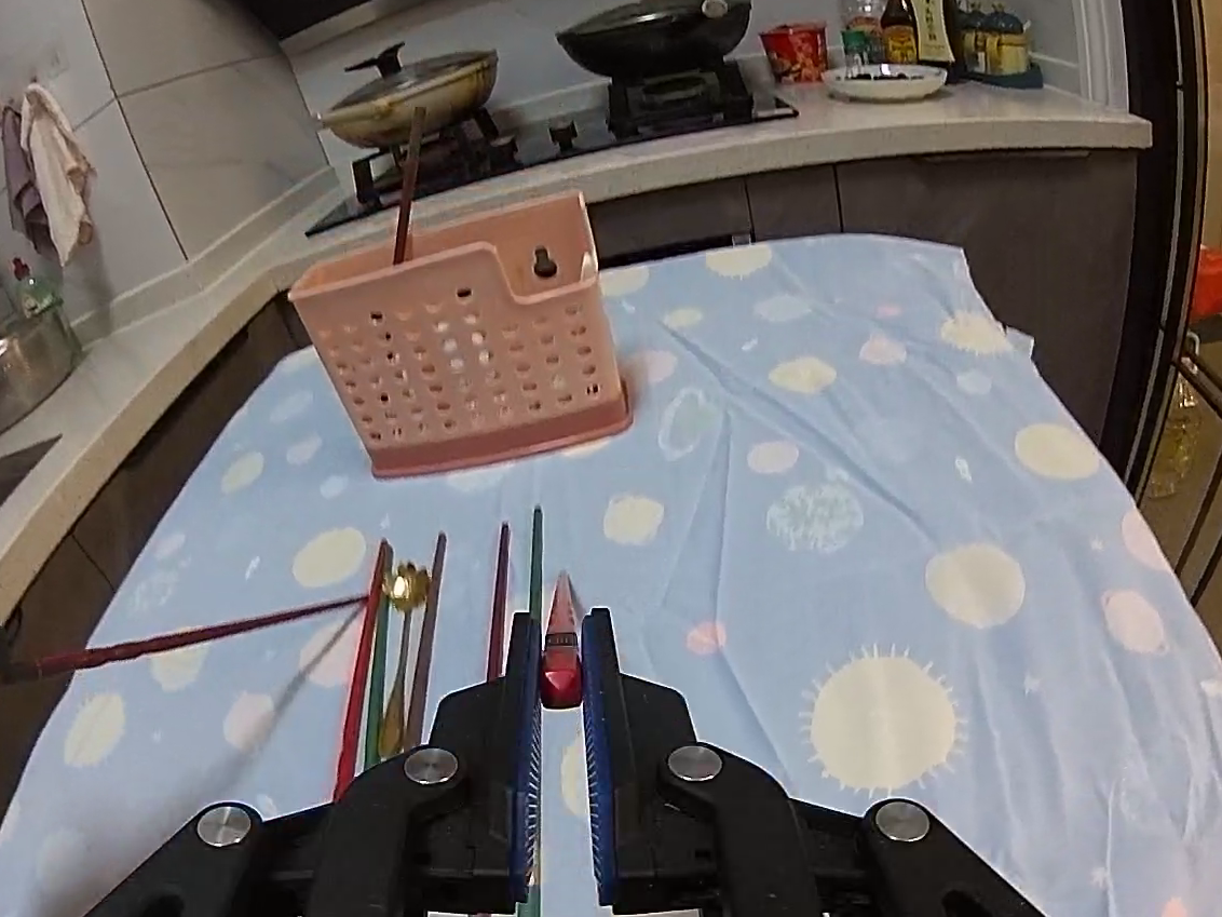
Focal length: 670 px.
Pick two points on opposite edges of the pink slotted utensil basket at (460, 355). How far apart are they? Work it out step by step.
True size ≈ 15.8 cm
Edge pixels: (432, 230), (489, 464)
Size in pixels = √((489 − 432)² + (464 − 230)²) = 241 px
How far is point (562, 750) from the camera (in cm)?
26.2
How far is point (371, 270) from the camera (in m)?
0.419
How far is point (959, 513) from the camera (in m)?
0.297
